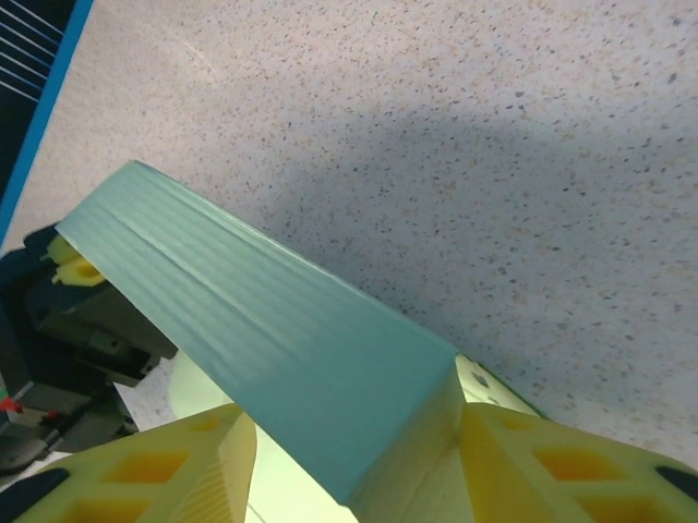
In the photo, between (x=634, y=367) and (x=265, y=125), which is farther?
(x=265, y=125)

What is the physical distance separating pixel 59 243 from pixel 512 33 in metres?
0.27

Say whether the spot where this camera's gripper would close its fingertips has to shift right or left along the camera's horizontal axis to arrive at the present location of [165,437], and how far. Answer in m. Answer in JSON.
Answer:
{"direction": "left", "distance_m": 0.034}

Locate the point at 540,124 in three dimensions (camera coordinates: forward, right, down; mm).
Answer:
(236, 106, -79)

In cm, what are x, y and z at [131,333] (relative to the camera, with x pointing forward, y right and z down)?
(17.4, -9.0, 2.8)

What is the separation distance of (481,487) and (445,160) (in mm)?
211

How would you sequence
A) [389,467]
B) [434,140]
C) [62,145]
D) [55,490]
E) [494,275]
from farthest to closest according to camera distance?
[62,145]
[434,140]
[494,275]
[389,467]
[55,490]

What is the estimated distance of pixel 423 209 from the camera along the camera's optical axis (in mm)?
259

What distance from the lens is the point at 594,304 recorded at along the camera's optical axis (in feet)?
0.66

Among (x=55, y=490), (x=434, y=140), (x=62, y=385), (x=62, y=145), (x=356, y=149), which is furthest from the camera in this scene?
(x=62, y=145)

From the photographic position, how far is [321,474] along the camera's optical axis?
0.08m

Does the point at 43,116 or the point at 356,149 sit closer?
the point at 356,149

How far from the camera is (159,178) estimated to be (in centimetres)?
15.5

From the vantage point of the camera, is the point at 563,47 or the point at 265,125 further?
the point at 265,125

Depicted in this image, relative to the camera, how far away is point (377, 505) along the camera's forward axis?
87 mm

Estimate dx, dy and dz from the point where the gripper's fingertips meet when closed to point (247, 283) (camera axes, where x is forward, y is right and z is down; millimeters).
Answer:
(15, -28, -30)

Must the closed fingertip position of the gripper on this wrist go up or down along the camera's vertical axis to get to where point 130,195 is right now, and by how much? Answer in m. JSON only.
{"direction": "up", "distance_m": 0.060}

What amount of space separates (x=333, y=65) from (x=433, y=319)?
213 millimetres

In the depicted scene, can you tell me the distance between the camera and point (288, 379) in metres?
0.09

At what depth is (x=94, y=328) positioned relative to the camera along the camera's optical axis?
0.16 metres

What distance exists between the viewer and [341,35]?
13.01 inches

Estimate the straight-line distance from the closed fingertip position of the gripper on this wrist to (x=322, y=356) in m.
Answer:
0.02

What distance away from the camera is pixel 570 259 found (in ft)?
0.70

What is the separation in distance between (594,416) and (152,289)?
19.1 cm

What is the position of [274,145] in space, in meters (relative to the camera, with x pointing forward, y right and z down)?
(0.338, -0.060, -0.095)

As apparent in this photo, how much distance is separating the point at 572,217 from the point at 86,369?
23.3cm

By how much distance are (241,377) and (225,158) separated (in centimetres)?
30.6
